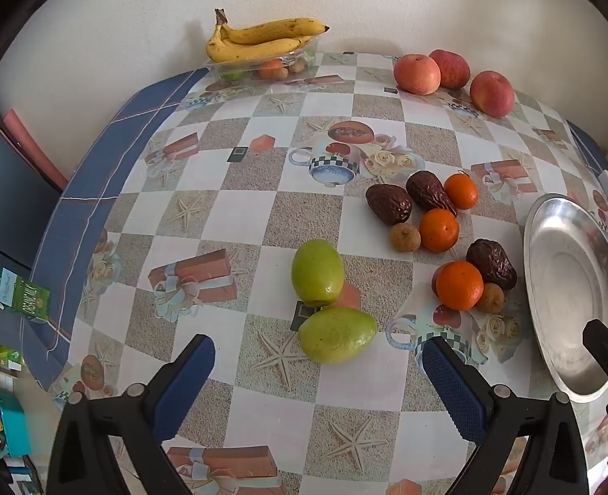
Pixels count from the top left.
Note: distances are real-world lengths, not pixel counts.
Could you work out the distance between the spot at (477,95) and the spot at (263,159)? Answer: It comes to 32.2 centimeters.
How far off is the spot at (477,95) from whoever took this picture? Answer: Roughly 25.2 centimeters from the viewpoint.
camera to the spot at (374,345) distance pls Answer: The depth is 16.7 centimeters.
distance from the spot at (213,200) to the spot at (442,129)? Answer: It's about 27.4 centimeters.
